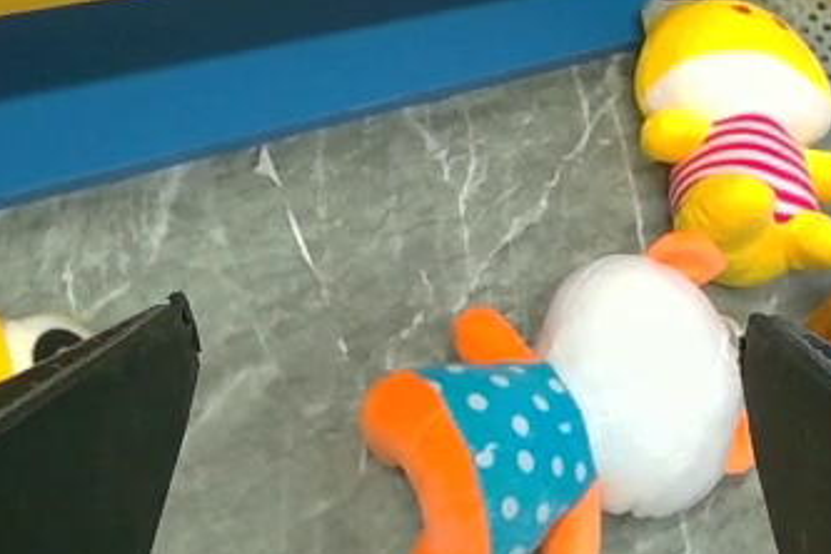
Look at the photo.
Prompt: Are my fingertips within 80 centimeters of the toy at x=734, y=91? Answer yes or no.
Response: yes

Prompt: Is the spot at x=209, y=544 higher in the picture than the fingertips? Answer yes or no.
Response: no

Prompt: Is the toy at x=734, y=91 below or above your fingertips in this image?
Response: above

